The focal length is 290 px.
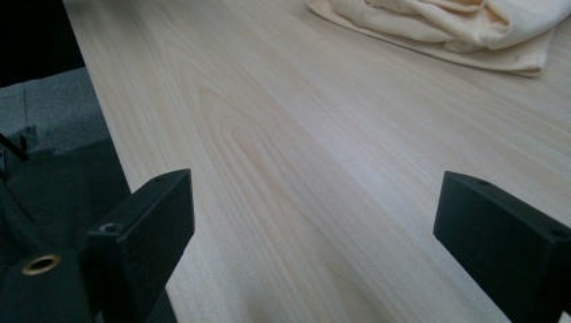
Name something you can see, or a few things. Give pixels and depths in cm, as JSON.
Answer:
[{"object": "bunched folds", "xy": [445, 26], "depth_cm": 19.9}]

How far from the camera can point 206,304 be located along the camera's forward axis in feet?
0.403

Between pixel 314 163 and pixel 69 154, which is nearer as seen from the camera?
pixel 314 163

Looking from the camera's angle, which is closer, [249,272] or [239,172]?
[249,272]

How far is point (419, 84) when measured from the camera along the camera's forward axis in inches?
7.68

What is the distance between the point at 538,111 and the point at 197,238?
0.206 metres

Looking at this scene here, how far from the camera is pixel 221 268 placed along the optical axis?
0.433 ft

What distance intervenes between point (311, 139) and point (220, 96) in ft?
0.252

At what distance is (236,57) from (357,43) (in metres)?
0.096

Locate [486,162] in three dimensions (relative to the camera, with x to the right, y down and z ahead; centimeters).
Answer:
(10.7, 0.1, 15.4)

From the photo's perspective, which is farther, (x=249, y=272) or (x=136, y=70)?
(x=136, y=70)

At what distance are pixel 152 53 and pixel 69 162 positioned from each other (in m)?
0.200

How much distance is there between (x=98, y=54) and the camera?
0.840 feet

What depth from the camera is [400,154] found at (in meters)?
0.162

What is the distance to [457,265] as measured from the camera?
12.4cm

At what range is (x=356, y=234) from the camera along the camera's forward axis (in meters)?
0.136

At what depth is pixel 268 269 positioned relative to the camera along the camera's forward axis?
13.0 centimetres

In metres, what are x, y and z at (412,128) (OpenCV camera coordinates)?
(0.076, -0.019, 0.173)
